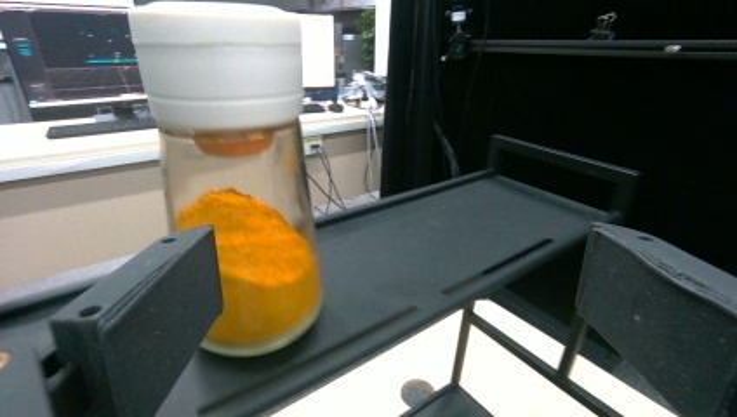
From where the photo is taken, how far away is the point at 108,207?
1.32m

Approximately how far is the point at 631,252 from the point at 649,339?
0.02 meters

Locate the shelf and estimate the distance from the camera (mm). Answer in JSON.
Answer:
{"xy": [452, 242], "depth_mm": 270}

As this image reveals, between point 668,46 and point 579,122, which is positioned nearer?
point 668,46

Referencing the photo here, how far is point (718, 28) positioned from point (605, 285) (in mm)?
1061

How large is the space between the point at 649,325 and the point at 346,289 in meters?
0.16

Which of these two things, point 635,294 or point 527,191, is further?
point 527,191

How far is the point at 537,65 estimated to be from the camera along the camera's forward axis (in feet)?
3.61

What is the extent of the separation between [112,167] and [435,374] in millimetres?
1300

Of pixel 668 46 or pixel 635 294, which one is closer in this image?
pixel 635 294

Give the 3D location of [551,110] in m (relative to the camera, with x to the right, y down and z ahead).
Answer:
(0.533, -0.281, 1.078)

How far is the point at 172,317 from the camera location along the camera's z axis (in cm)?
7.3

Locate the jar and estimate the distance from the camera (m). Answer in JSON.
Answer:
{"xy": [235, 200], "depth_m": 0.162}

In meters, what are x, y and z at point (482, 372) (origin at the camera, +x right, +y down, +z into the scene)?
(0.167, 0.237, 0.539)

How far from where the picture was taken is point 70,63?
8.210 ft

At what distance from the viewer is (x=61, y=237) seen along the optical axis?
127.2cm

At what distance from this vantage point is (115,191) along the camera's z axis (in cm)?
132.2

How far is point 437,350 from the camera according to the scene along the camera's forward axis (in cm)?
57.6

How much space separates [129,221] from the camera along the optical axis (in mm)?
1369
